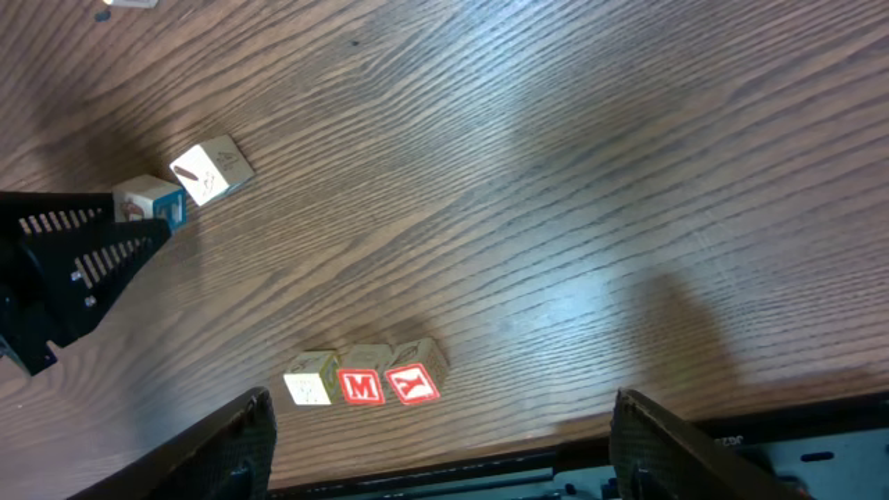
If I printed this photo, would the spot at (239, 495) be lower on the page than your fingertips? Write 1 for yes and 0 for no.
1
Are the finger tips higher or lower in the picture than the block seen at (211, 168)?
lower
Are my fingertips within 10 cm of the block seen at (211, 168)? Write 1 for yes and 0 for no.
0
